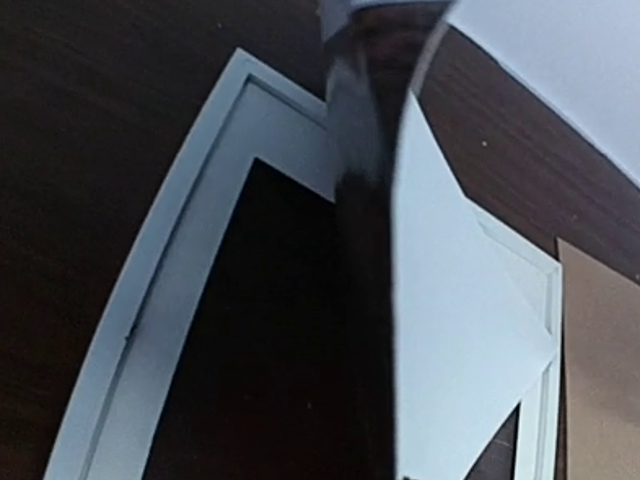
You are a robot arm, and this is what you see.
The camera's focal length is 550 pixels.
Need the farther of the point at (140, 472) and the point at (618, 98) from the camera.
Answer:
The point at (618, 98).
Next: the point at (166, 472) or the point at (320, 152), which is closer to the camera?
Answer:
The point at (166, 472).
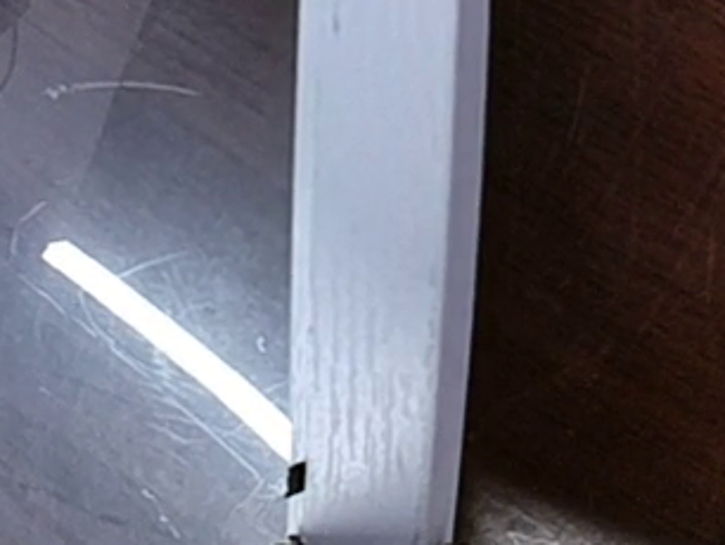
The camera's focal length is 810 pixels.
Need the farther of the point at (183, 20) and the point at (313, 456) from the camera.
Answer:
The point at (183, 20).
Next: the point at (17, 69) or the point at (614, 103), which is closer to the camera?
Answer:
The point at (614, 103).
